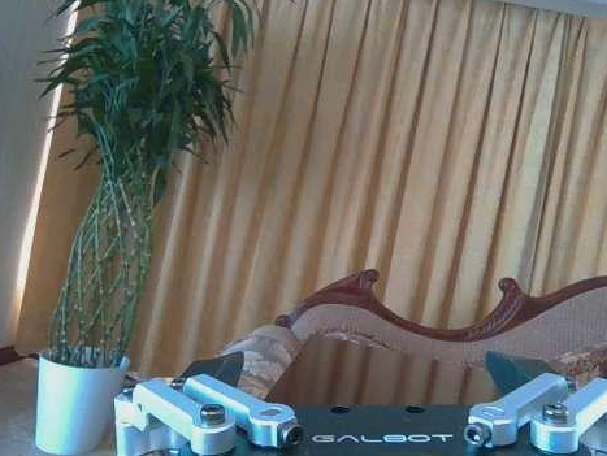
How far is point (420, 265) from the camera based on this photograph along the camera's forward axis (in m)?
2.563

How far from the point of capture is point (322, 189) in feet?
8.702

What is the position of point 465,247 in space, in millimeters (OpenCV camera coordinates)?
(821, 99, 2530)

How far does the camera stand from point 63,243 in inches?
109.16

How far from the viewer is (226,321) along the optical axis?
2685mm

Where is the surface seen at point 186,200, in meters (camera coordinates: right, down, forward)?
(-0.603, -0.140, 2.717)

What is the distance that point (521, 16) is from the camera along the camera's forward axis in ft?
8.389

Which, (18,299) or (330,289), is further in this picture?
(18,299)

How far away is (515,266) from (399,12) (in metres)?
1.426

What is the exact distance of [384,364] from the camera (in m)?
0.805

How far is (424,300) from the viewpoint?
8.414 ft

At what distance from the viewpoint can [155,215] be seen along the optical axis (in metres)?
2.696

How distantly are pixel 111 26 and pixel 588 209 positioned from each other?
233.2cm

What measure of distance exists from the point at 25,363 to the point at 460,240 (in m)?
2.388

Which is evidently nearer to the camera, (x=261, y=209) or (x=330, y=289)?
(x=330, y=289)

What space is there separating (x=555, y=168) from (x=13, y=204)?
271.9 cm
